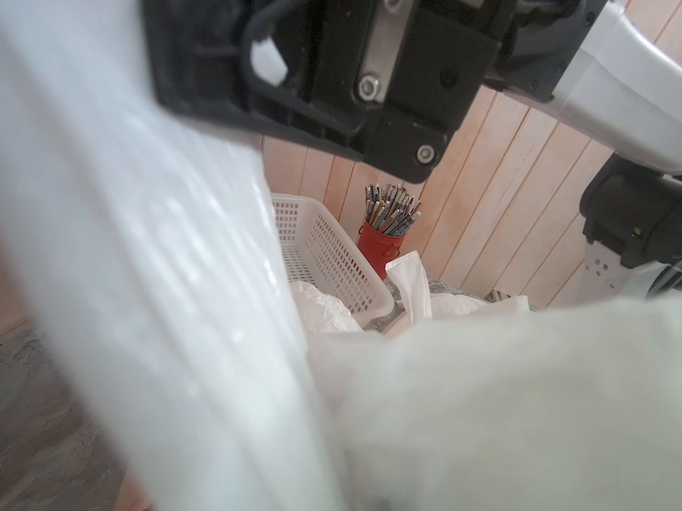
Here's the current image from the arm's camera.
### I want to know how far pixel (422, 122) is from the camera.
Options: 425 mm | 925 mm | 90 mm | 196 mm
90 mm

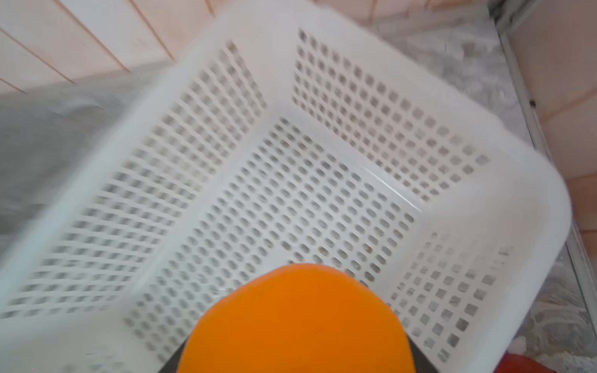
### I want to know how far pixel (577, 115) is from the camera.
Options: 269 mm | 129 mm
269 mm

